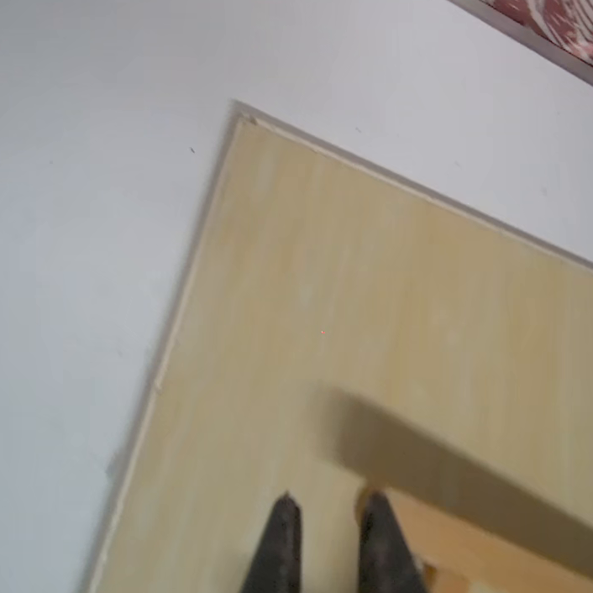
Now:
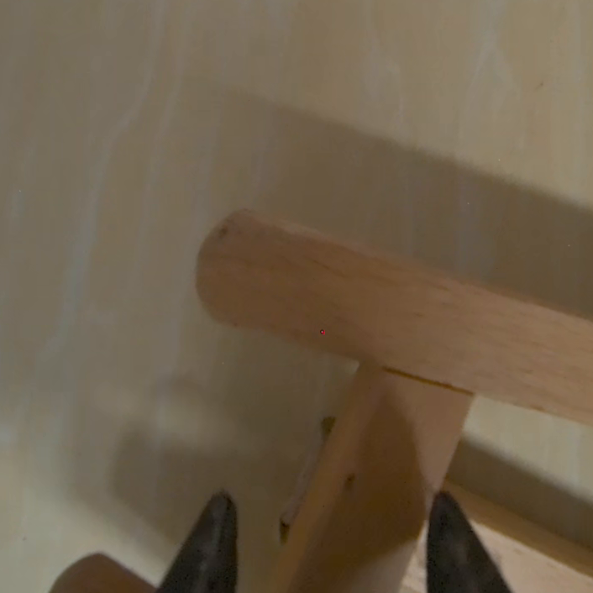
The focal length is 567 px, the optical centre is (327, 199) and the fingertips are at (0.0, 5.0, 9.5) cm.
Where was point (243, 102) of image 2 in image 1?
[356, 405]
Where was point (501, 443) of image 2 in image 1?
out of view
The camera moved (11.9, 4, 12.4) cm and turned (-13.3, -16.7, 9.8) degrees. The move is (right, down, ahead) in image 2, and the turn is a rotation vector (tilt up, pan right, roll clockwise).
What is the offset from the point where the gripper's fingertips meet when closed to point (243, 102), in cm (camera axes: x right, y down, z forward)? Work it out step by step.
In image 1: (356, 405)
Lens distortion: small
Corrected for the turn = (356, 405) rotated by (13.3, 16.7, -9.8) degrees = (547, 251)
Parallax in x = 547 - 243 = 304 px
Pixels from centre = 547 - 327 = 220 px
Depth = (focal length * move right - pixels from centre * move ahead) / parallax = (567 * 11.9 - 220 * 12.4) / 304 = (6747.3 - 2728) / 304 = 4019.3 / 304 = 13.2 cm
Right of the camera: about -2.0 cm
Down from the camera: about -2.1 cm
From the fingertips = (right, down, depth) - fingertips = (-2.0, -2.1, 13.2) - (0.0, 5.0, 9.5) = (-2.0, -7.1, 3.7) cm
Between the fingers? no
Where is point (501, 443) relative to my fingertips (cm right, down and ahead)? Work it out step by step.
In image 1: out of view, so can't triangulate
Depth: about 13.2 cm
Right of the camera: about 4.1 cm
Down from the camera: about 5.3 cm
From the fingertips = (right, down, depth) - fingertips = (4.1, 5.3, 13.2) - (0.0, 5.0, 9.5) = (4.1, 0.3, 3.7) cm
Between the fingers? no
